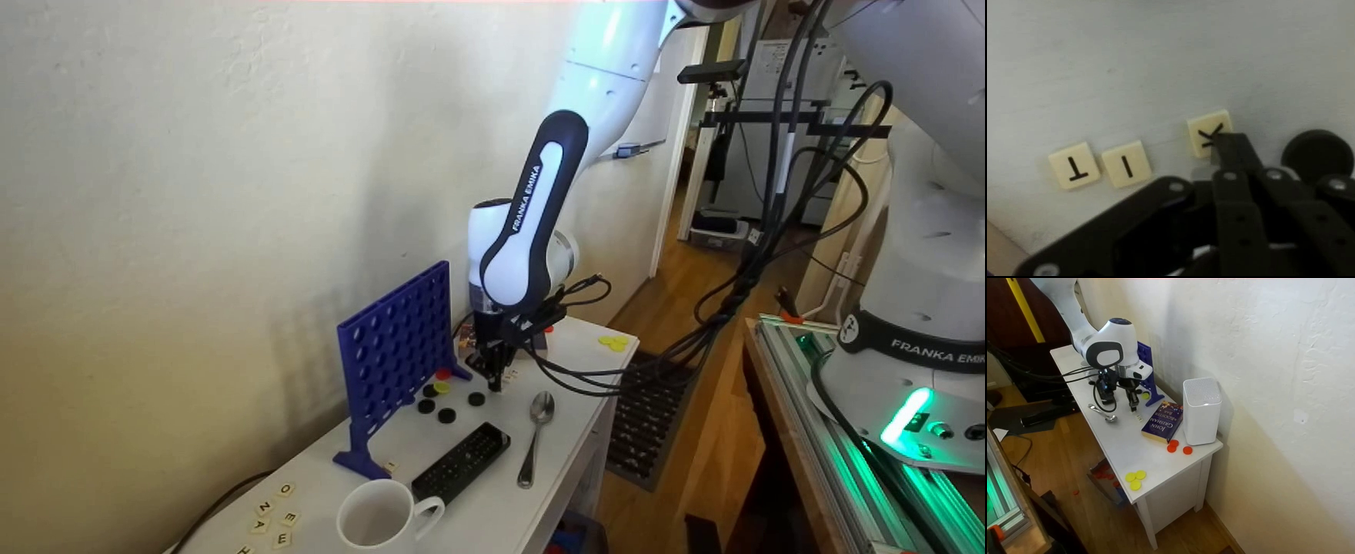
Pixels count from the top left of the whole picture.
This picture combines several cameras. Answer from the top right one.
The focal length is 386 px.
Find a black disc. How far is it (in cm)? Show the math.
Pixel: (1318, 154)
Edges: (1281, 164), (1350, 147)
Size in pixels = sqrt((1350 - 1281)**2 + (164 - 147)**2) = 71 px
True size ~ 3.1 cm
Distance = focal length * true size / size in pixels = 386 * 3.1 / 71 = 16.9 cm
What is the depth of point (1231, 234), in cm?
9.1
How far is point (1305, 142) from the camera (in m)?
0.170
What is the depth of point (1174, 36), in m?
0.160
